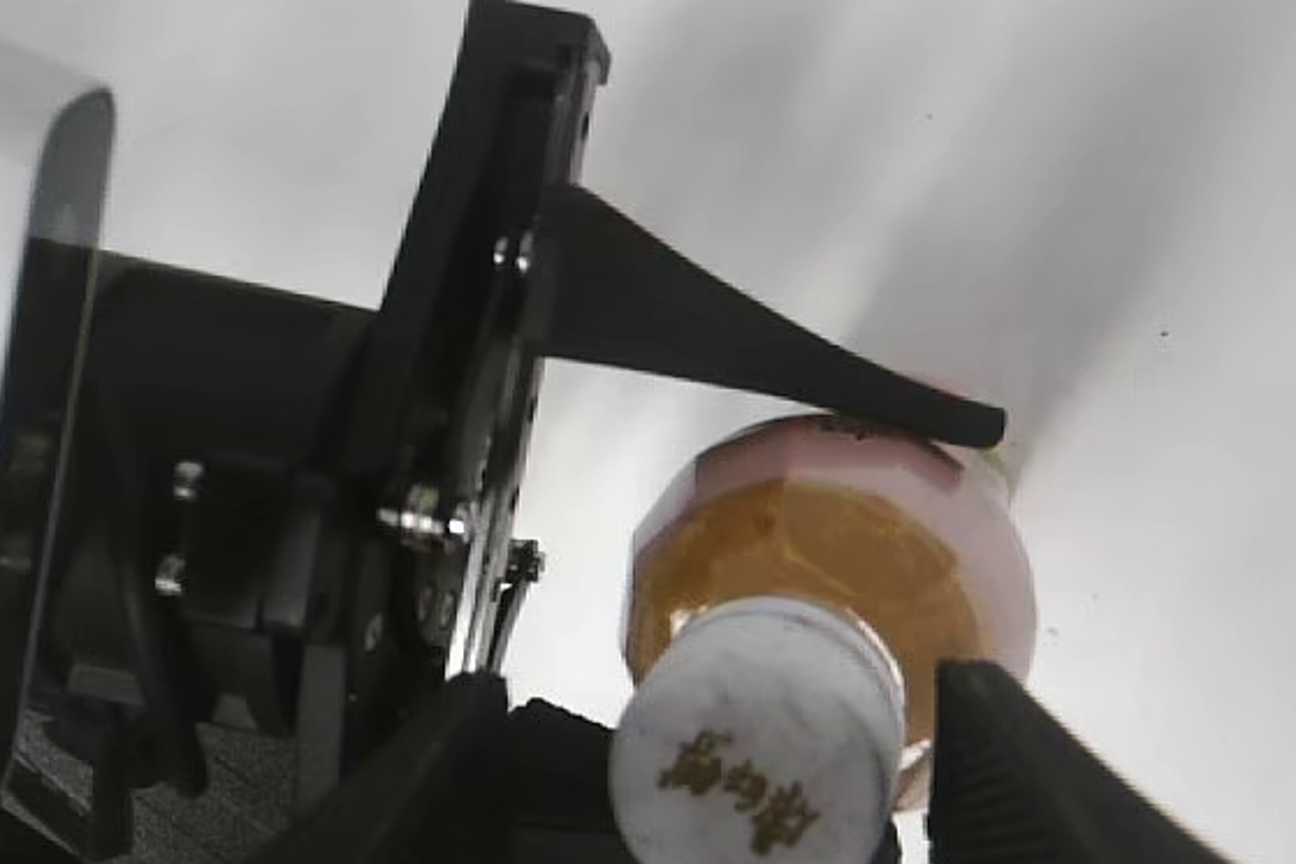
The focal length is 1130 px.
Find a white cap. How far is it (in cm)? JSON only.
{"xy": [756, 751], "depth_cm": 11.5}
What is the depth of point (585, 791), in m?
0.18
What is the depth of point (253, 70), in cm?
36.2
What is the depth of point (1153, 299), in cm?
31.0
